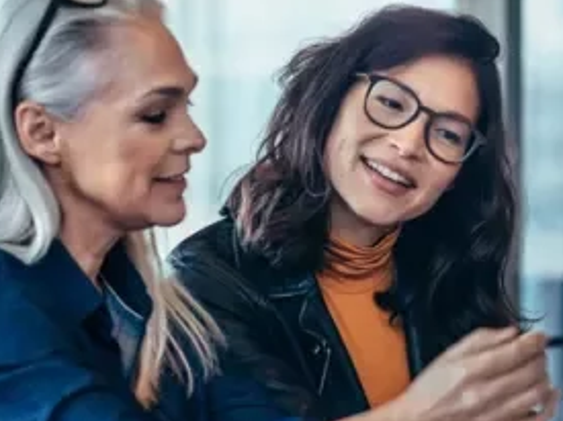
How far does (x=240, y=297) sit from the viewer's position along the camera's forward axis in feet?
7.28

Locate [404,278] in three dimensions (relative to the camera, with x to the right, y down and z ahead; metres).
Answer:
(0.15, 0.09, 2.28)

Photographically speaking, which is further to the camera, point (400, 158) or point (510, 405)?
point (400, 158)

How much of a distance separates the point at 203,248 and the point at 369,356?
24 cm

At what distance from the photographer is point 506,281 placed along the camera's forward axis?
2384mm

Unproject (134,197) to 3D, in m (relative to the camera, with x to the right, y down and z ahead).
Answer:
(-0.16, -0.01, 2.08)

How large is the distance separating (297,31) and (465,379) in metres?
0.85

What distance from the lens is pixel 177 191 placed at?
2112 millimetres

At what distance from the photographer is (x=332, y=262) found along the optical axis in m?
2.26

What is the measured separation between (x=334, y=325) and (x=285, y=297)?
2.7 inches

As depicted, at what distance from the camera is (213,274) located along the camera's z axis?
2.22 metres

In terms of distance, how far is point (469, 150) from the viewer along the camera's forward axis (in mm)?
2263

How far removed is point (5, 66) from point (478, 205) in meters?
0.65

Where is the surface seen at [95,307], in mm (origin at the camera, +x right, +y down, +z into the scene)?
(-200, 105, 2015)

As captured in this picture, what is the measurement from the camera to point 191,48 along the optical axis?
90.2 inches

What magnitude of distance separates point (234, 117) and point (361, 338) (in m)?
0.32

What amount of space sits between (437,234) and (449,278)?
0.06 meters

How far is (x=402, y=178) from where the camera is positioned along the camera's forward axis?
88.1 inches

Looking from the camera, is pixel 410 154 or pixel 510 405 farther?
pixel 410 154

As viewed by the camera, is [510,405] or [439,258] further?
[439,258]

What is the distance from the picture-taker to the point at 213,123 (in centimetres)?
223
